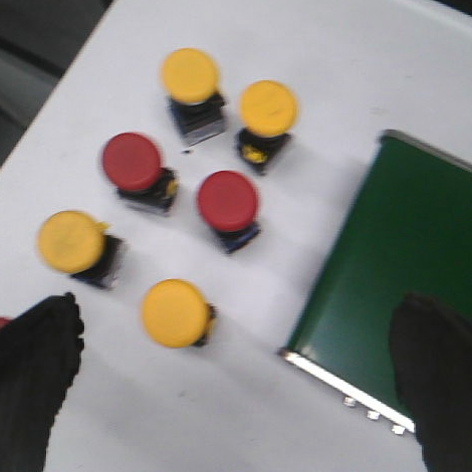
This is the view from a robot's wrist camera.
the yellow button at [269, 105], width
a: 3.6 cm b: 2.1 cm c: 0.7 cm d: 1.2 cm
a
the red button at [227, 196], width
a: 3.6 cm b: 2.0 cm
a
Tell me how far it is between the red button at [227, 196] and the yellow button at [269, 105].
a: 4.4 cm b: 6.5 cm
b
